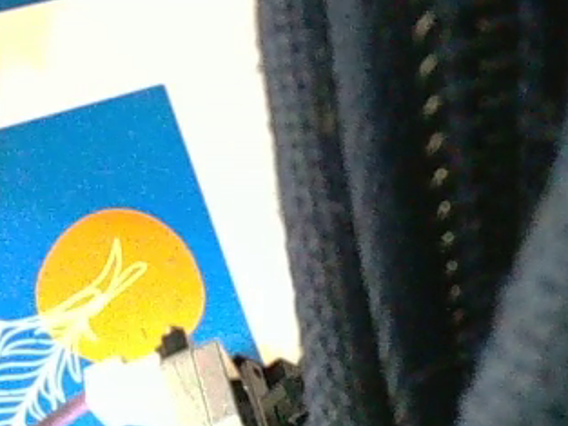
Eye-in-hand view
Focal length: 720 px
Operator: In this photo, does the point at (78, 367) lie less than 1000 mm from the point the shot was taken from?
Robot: yes
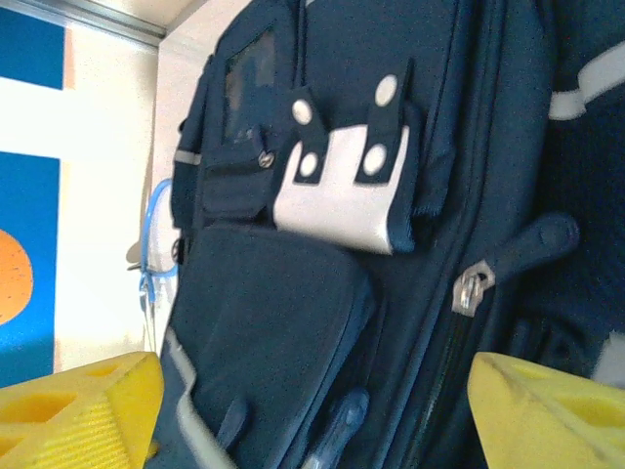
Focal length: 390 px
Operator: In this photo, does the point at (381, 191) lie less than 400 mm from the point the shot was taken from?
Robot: yes
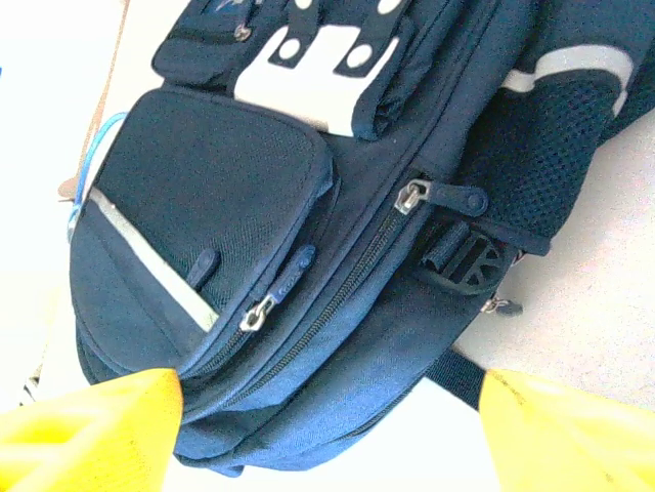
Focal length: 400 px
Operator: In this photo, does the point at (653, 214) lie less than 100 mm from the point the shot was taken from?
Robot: no
